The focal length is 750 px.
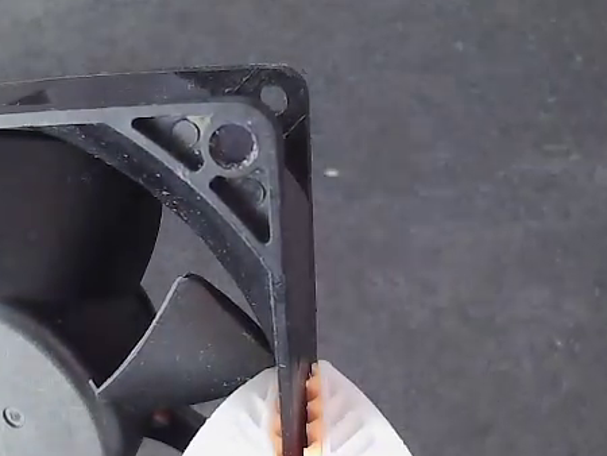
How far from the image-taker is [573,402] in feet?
0.884

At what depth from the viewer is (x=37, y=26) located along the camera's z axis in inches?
12.37

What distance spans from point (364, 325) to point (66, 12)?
191 millimetres

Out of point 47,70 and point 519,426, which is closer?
point 519,426

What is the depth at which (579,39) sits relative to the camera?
26.3 cm

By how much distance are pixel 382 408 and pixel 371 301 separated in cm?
4.3

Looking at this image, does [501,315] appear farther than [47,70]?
No

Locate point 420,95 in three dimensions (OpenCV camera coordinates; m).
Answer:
(0.045, -0.051, 0.278)

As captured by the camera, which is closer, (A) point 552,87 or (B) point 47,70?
(A) point 552,87

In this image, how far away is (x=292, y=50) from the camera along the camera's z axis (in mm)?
288

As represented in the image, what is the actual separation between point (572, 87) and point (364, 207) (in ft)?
0.313

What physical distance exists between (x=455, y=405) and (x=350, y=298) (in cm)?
6.0

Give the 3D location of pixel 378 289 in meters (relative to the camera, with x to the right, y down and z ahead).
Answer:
(0.029, 0.024, 0.286)

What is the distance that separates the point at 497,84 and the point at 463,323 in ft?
0.305

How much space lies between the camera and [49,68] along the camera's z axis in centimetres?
31.3

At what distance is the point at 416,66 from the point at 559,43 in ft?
0.191

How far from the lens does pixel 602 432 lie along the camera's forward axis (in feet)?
0.875

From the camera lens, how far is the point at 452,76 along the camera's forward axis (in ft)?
0.903

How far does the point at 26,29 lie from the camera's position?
0.316 m

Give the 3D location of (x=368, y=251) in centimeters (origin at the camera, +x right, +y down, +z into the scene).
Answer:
(2.5, 0.9, 28.6)

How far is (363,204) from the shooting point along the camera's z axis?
0.286 meters
